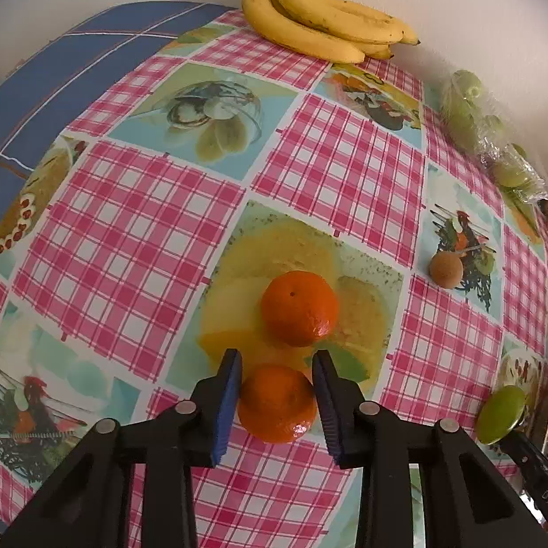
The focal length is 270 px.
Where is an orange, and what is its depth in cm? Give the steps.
Pixel: (299, 304)
Edge pixels: (280, 275), (318, 340)
Size in pixels = √((318 - 280)² + (340 - 275)²) = 75 px
Real size ≈ 3.5 cm
Depth = focal length × real size / size in pixels = 270 × 3.5 / 75 = 12.6 cm
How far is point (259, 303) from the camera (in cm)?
14.5
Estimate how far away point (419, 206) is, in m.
0.19
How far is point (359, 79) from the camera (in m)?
0.22
